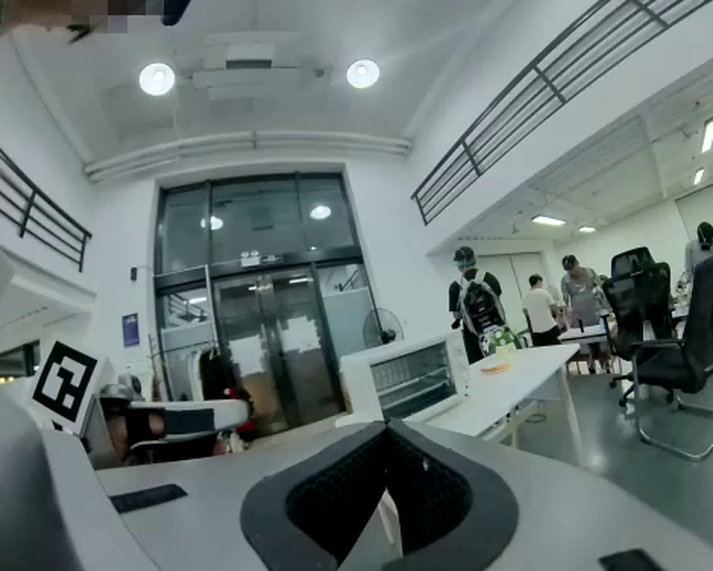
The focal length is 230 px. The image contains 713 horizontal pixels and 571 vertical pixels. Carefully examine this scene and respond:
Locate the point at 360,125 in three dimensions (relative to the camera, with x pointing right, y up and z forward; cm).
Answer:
(-0.1, 310.0, 405.9)

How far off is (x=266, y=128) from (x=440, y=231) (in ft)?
11.54

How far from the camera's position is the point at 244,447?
2.37 metres

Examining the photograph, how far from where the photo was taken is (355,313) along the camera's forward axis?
3781 mm

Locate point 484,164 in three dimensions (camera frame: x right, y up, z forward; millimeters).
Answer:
(1766, 1781, 2821)

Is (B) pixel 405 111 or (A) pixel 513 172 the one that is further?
(B) pixel 405 111

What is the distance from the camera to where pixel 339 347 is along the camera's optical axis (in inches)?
139.41

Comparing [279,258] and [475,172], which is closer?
[475,172]

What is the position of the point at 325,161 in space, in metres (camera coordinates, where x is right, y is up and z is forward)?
(-0.630, 2.367, 4.221)

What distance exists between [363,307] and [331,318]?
57.1 centimetres

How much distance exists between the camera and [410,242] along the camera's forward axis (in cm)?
416.6

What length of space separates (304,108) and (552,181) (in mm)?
4083

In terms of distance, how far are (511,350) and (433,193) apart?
3.58m

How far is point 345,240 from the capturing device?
4.21 m

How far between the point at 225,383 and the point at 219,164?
3512 millimetres

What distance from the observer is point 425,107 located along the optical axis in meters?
3.66

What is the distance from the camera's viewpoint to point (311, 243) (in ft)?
13.15

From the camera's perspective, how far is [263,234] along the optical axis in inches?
150.56

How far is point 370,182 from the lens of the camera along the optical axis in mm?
4343

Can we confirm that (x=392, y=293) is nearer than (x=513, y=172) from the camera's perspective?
No

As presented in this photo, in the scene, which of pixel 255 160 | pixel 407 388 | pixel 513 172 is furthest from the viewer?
pixel 255 160

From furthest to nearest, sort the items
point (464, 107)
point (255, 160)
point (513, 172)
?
point (255, 160), point (464, 107), point (513, 172)

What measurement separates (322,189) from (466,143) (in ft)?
8.89
